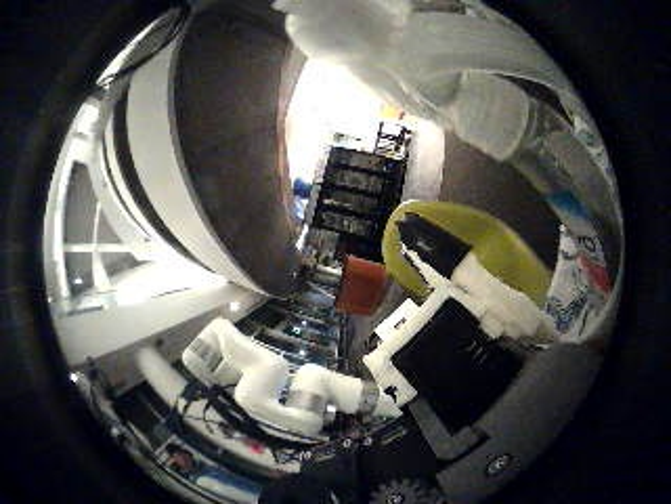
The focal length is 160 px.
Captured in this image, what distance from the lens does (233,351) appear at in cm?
28.5

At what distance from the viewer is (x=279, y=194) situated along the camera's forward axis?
260.4 cm

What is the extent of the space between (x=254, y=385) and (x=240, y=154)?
6.757 feet

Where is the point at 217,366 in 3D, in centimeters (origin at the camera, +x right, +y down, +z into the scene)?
(-30.5, 30.6, 28.9)

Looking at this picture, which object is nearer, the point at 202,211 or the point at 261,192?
the point at 202,211

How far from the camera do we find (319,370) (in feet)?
1.045

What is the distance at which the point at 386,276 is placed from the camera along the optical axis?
2389 millimetres

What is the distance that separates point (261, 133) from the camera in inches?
64.08

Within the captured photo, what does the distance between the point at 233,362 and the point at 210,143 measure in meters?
1.752

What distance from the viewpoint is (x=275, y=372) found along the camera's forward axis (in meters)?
0.279

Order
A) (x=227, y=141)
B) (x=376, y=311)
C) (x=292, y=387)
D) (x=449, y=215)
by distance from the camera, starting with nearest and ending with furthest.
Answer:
(x=292, y=387), (x=449, y=215), (x=227, y=141), (x=376, y=311)

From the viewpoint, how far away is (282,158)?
7.498ft

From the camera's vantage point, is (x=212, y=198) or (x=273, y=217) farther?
(x=273, y=217)

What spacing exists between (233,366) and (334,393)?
23.8 cm

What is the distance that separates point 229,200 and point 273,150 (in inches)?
39.31

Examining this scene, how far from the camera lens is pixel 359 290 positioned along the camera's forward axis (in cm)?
248.4

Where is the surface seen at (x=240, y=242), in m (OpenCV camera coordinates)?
(-1.352, -0.086, 2.087)

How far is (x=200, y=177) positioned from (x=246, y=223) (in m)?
0.998

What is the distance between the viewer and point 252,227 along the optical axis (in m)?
2.256

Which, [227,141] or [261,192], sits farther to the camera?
[261,192]

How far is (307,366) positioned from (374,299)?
7.782 feet

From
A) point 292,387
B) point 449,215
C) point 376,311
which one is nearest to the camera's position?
point 292,387

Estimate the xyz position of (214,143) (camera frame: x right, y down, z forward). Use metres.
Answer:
(-1.153, -1.010, 1.121)
